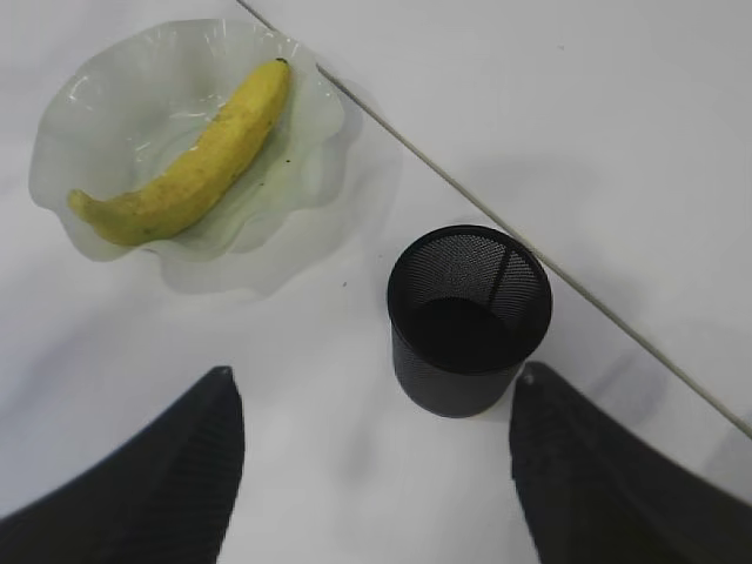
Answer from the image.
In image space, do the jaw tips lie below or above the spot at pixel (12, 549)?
above
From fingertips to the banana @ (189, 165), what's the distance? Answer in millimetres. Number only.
343
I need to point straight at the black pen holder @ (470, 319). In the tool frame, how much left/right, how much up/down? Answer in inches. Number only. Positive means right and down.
(2.7, 4.9)
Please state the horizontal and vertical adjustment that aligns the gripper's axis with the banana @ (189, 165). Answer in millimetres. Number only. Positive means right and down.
(-127, 39)
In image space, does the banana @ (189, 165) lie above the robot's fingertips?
yes
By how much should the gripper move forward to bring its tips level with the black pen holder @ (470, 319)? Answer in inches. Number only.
9.3
